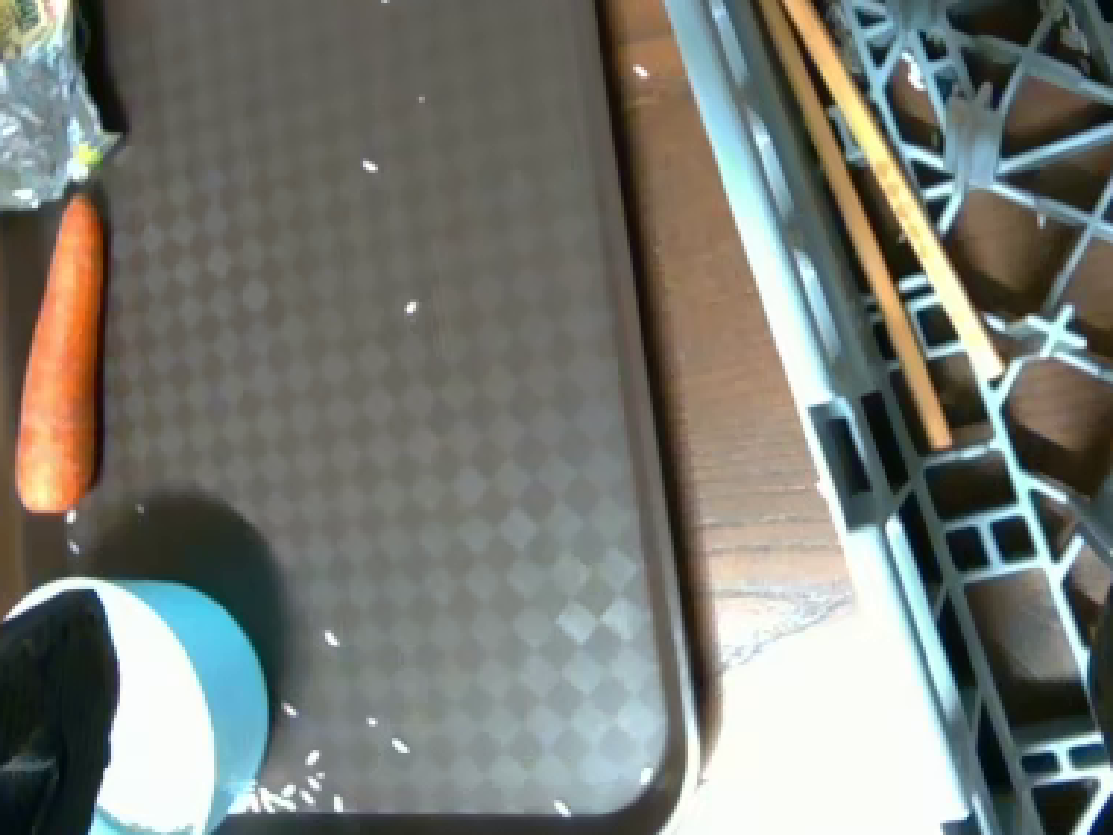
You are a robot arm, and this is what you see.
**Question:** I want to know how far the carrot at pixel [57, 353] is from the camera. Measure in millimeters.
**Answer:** 405 mm

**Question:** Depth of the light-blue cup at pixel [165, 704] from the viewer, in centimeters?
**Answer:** 37.2 cm

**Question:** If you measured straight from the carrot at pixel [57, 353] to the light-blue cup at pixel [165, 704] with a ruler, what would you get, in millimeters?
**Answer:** 154 mm

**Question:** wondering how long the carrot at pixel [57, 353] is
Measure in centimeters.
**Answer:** 13.6 cm

